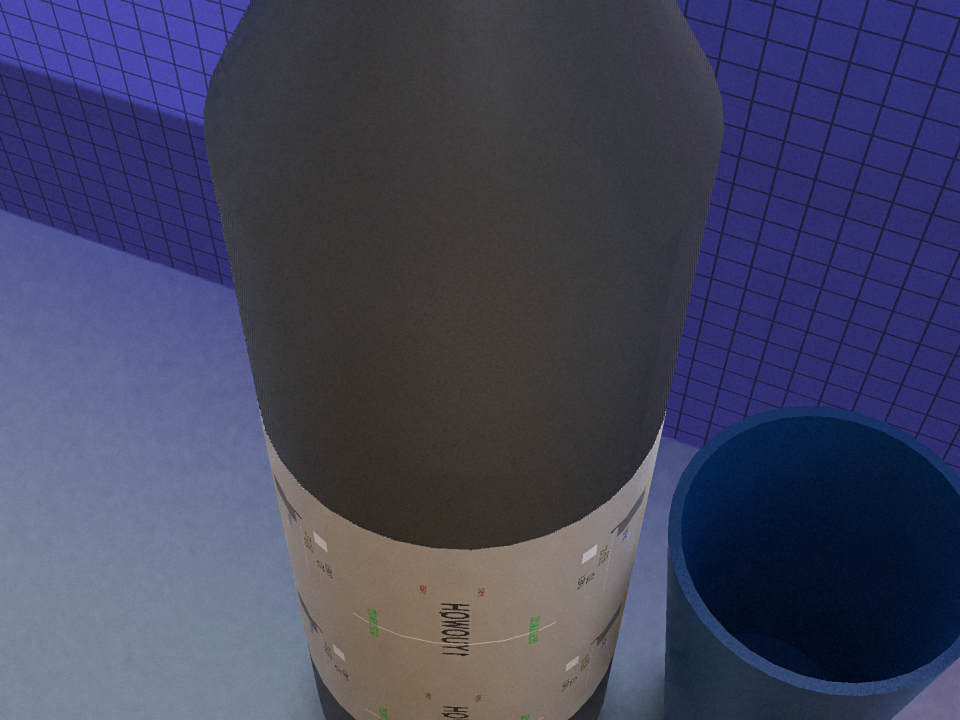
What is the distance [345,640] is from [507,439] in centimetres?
11.0

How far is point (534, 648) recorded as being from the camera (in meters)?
0.328

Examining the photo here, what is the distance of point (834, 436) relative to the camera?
36.6 centimetres

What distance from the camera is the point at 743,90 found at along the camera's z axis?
53.0 centimetres

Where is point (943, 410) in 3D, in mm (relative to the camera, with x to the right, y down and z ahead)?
(201, 22, 627)

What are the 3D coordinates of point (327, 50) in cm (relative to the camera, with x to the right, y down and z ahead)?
(-2.2, -4.5, 20.9)

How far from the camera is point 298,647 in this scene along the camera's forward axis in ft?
1.443

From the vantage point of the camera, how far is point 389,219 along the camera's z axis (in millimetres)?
214

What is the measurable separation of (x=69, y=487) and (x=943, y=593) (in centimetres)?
27.4

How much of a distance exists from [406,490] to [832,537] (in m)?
0.171

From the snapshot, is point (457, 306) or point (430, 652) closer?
point (457, 306)

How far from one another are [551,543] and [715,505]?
10.0cm

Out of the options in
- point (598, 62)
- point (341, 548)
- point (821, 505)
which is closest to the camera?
point (598, 62)

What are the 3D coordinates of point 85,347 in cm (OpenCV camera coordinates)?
(-13.8, -0.4, 50.4)

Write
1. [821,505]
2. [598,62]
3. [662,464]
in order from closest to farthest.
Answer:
[598,62] < [821,505] < [662,464]

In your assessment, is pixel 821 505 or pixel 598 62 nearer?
pixel 598 62

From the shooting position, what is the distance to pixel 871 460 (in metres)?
0.368

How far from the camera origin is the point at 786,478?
381mm

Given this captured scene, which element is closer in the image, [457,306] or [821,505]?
[457,306]

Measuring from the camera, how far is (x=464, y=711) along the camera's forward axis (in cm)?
35.1

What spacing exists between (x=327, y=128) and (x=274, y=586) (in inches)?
10.41

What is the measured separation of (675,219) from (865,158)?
0.329m

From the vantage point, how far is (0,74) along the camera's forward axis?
0.706 m
